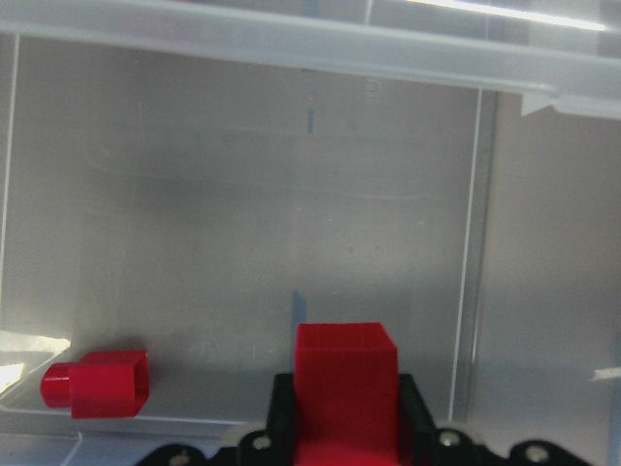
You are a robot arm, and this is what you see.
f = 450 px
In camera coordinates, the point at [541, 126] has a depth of 31.7 centimetres.
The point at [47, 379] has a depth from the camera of 26.4 centimetres.
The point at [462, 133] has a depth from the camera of 31.2 centimetres.
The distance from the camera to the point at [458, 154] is 31.3 centimetres.
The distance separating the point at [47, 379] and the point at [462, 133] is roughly 30.8 centimetres.
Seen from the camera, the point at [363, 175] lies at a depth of 30.7 centimetres.
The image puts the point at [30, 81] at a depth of 28.6 centimetres.
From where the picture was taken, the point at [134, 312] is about 29.6 centimetres away.
